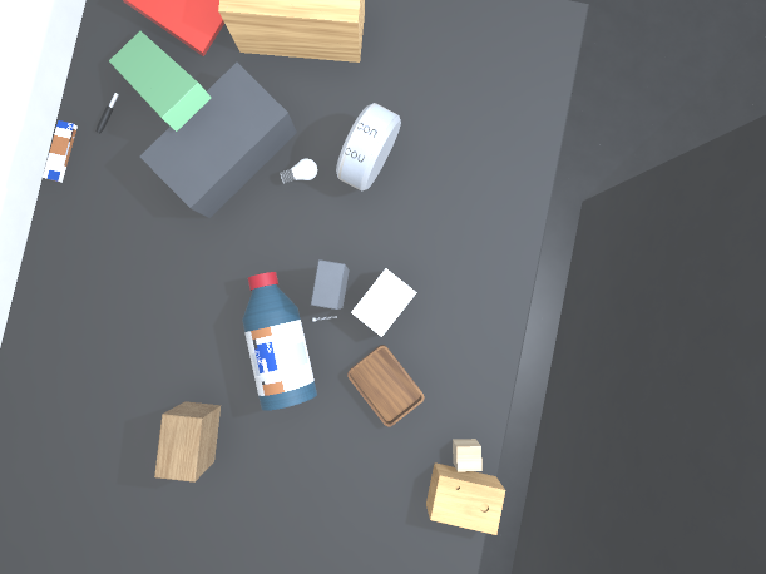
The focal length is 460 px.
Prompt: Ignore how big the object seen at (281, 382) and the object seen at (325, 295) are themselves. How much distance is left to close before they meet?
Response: 0.021 metres

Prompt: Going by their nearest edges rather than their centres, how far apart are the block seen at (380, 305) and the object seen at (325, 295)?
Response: 0.011 metres

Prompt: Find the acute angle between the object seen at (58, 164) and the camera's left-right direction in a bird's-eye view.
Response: 77°

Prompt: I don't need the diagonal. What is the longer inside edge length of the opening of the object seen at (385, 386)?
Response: 0.070 metres

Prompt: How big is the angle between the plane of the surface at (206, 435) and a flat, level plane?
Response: 89°

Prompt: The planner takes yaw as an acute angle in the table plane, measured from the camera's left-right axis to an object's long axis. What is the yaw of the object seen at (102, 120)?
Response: 66°

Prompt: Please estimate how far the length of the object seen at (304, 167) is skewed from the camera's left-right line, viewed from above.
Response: 19°

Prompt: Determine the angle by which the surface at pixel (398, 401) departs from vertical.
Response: 90°

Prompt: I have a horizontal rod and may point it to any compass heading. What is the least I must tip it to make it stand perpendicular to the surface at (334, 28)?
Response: 0°

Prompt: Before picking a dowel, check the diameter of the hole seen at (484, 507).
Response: 0.009 metres

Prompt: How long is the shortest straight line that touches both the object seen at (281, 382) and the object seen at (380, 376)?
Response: 0.036 metres

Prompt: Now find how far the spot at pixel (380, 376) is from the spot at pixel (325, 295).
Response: 0.133 metres

